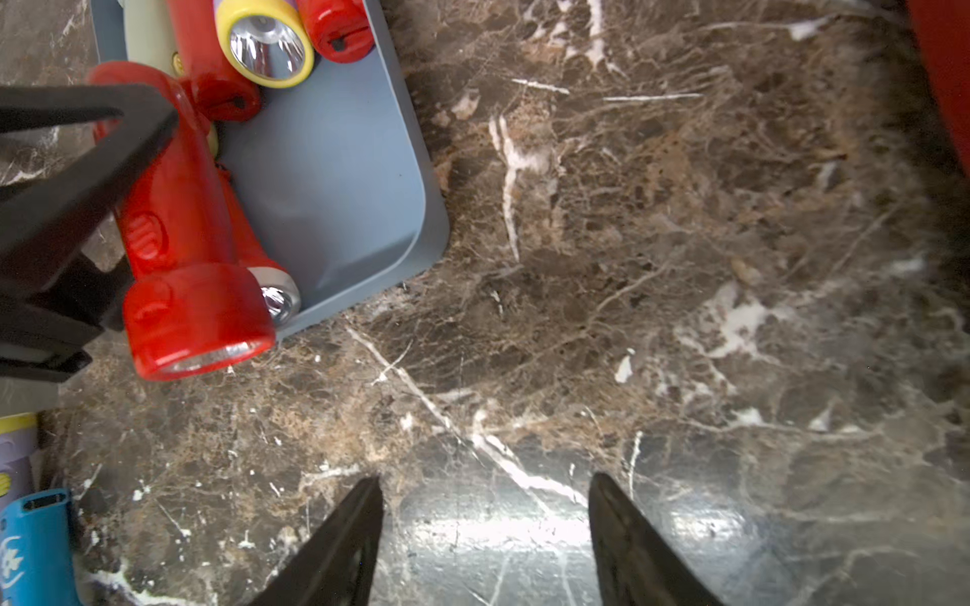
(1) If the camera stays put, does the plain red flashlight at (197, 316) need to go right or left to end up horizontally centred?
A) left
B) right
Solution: B
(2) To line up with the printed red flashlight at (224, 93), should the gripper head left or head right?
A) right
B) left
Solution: B
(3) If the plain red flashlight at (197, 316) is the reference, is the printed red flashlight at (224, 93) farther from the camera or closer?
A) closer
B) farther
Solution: B
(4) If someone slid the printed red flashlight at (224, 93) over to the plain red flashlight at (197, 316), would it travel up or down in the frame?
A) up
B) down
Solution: B
